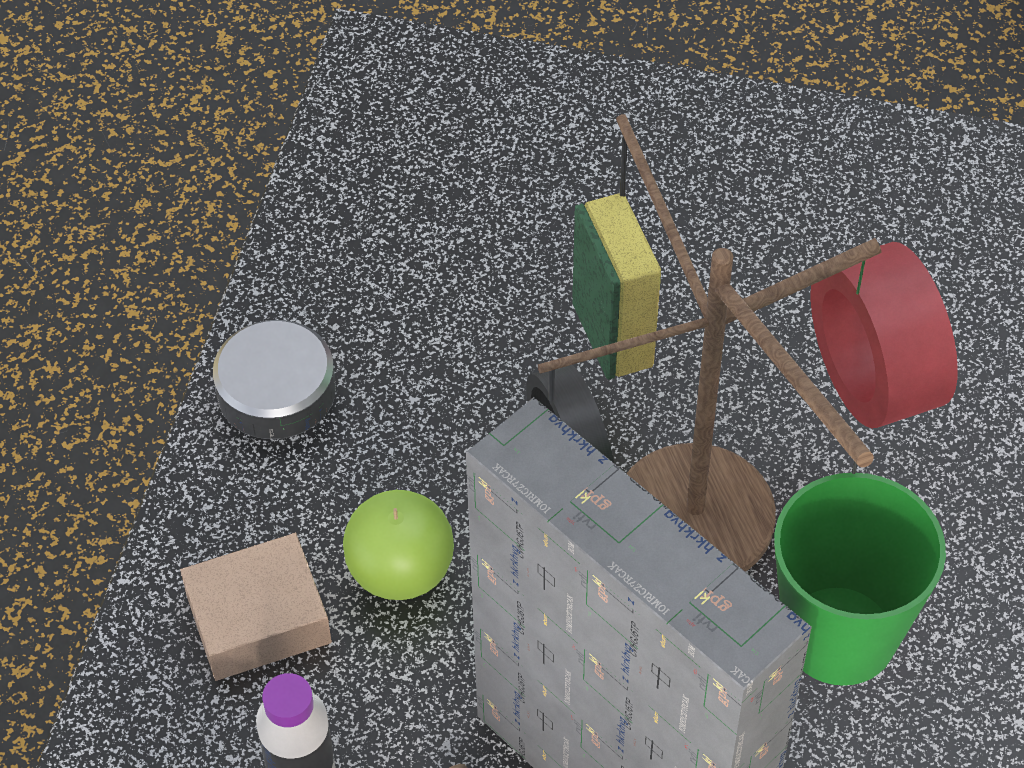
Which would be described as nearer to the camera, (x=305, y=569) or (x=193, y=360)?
(x=305, y=569)

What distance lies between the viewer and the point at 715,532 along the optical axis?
154.0 centimetres

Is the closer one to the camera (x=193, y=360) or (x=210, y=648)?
(x=210, y=648)

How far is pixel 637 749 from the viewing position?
1298 millimetres

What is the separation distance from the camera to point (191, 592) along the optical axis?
1492mm

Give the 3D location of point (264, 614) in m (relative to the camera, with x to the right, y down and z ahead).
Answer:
(-0.161, 0.150, 1.482)

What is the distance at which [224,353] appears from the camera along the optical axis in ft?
5.263

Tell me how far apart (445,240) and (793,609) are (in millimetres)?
591

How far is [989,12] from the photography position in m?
2.958

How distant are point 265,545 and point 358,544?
0.069 m

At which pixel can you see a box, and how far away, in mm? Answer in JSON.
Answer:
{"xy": [256, 606], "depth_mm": 1485}

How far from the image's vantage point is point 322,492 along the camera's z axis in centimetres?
157.8

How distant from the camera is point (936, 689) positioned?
1.486 m

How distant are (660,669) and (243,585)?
1.274 ft

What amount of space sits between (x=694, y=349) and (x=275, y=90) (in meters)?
1.362

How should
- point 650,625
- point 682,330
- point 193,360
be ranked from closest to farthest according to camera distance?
point 650,625, point 682,330, point 193,360

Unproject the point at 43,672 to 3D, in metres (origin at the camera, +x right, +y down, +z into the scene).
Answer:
(-0.497, 0.306, 2.410)

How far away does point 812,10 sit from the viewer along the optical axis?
2963 mm
